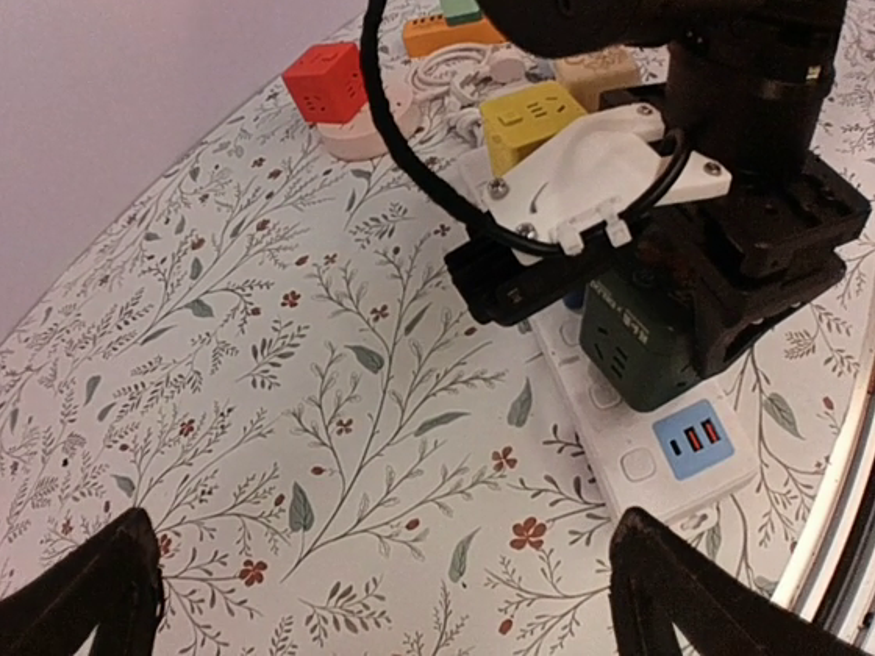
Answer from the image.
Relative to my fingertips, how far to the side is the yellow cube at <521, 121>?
right 0.086 m
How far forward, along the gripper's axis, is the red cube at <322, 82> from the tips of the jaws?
roughly 0.426 m
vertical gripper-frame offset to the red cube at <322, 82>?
up 0.051 m
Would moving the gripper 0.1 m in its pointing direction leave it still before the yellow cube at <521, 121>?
yes
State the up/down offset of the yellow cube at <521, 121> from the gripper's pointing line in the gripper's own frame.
up 0.040 m
